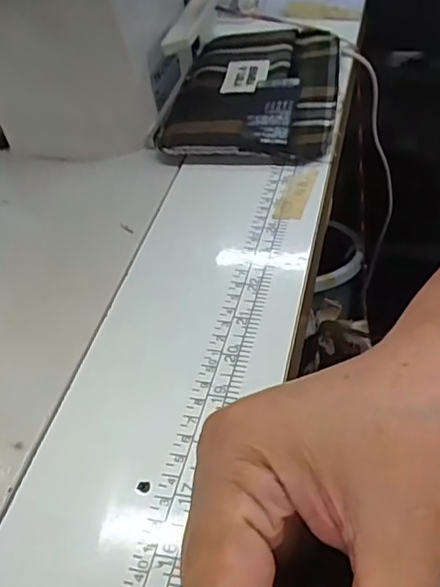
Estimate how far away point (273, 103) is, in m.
0.47
